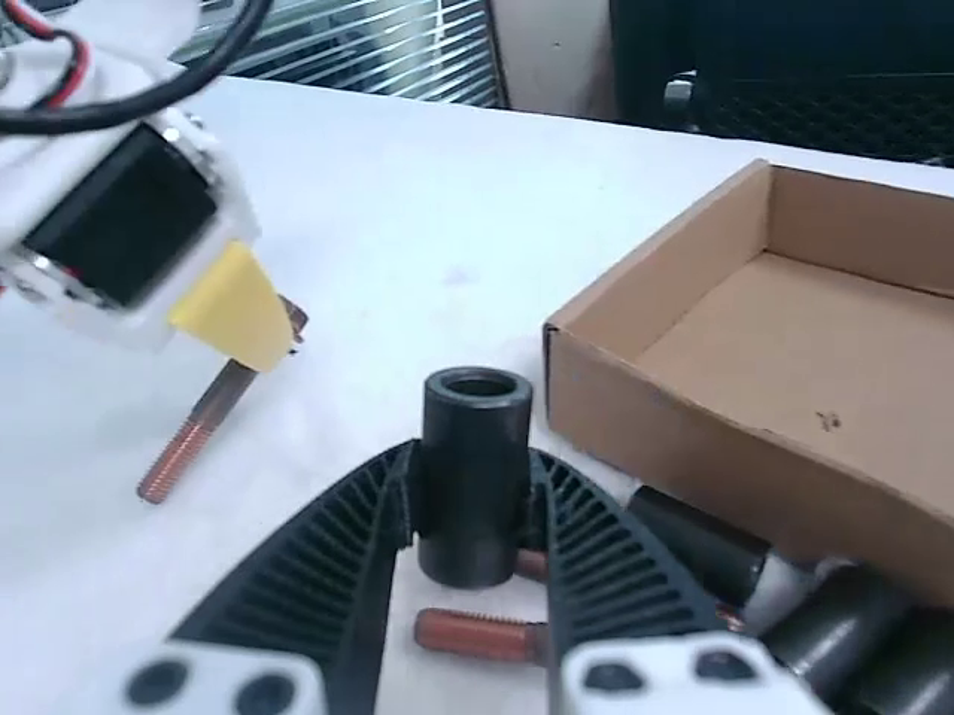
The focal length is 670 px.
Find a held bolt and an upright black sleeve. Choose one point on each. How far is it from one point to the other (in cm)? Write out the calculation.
Held bolt: at (196, 432), depth ~ 22.6 cm
Upright black sleeve: at (477, 410), depth ~ 11.3 cm
Gap across the image ~ 9.8 cm
Depth gap = 22.6 - 11.3 = 11.3 cm
Distance = sqrt(gap across the image**2 + depth gap**2) = sqrt(9.8**2 + 11.3**2) = 15.0 cm
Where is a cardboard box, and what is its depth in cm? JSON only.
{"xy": [702, 432], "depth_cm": 17.7}
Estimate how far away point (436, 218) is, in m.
0.363
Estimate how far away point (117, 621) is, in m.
0.190
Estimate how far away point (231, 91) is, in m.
0.572
